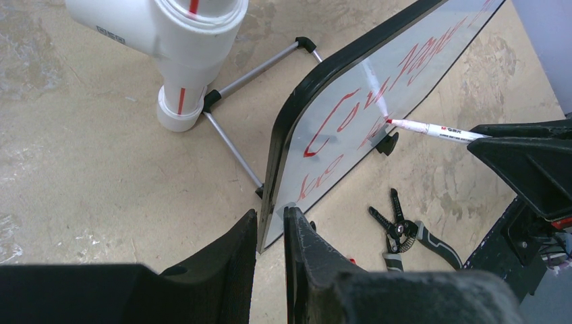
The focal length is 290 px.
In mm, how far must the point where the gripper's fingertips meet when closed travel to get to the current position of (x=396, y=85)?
102

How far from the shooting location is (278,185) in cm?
12.7

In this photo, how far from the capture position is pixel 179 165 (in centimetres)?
26.2

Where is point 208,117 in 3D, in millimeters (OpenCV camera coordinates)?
(-79, -44, 276)

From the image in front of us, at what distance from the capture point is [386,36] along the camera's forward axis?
0.317 feet

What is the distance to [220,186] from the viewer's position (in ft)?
0.899

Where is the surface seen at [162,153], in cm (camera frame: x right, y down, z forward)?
(-11.4, -1.0, 25.7)

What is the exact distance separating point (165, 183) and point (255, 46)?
0.171 metres

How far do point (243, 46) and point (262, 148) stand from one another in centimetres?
10.9

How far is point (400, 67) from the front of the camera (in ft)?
0.473

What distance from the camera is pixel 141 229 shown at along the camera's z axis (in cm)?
24.2

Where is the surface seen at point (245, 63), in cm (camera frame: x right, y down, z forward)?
(-4.7, -10.6, 30.3)

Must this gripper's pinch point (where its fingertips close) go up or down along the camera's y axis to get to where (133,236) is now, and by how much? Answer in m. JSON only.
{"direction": "down", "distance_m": 0.036}

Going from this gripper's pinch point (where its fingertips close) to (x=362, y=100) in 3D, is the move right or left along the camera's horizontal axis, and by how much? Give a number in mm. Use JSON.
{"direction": "right", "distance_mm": 41}

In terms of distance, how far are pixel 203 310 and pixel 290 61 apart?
0.312m

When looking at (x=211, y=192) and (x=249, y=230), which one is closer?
(x=249, y=230)

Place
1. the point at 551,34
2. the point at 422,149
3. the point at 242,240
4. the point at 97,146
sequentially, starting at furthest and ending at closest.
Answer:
the point at 551,34 → the point at 422,149 → the point at 97,146 → the point at 242,240

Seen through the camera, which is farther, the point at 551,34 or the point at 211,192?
the point at 551,34

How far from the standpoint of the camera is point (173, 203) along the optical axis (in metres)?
0.255

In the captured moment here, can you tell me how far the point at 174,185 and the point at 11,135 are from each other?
0.121 meters

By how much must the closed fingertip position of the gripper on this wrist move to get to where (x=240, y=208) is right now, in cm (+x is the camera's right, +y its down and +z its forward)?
(-4.0, 1.8, 13.1)

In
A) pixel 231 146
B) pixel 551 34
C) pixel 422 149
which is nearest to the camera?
pixel 231 146

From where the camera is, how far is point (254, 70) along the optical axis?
0.996 ft

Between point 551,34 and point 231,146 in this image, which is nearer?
point 231,146

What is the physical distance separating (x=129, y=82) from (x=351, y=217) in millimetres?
261

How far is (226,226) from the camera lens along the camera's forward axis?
272 millimetres

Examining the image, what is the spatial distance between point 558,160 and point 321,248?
0.667 feet
